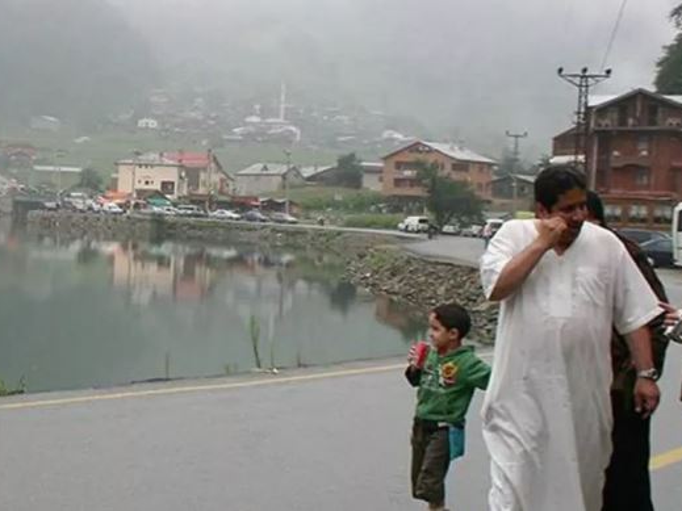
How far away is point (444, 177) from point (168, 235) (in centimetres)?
1956

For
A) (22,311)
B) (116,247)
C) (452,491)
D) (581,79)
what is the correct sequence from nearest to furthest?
(452,491) → (22,311) → (581,79) → (116,247)

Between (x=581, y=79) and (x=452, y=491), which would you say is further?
(x=581, y=79)

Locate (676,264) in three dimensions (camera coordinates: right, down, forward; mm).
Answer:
(9340, 258, 32328)

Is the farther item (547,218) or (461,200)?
(461,200)

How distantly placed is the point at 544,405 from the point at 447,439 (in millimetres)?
1267

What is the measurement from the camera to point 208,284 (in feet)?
131

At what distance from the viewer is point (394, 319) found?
91.6 feet

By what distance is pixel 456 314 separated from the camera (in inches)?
183

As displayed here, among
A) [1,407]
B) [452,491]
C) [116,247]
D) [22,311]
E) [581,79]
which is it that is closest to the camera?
[452,491]

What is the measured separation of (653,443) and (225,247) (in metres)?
59.6

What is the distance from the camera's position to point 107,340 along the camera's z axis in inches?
846

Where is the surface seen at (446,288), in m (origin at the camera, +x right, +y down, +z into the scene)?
(2.76, 0.87, 30.00)

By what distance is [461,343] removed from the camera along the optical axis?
4711 millimetres

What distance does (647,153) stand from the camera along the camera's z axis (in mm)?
52818

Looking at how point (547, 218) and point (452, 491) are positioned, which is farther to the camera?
point (452, 491)

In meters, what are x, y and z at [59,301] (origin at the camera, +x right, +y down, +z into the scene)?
(-7.82, 1.28, 30.68)

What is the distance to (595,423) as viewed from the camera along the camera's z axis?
3508mm

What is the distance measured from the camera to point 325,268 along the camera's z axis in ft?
159

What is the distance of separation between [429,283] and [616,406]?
28.2 metres

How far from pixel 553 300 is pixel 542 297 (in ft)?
0.11

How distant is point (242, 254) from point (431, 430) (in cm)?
5528

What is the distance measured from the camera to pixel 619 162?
2105 inches
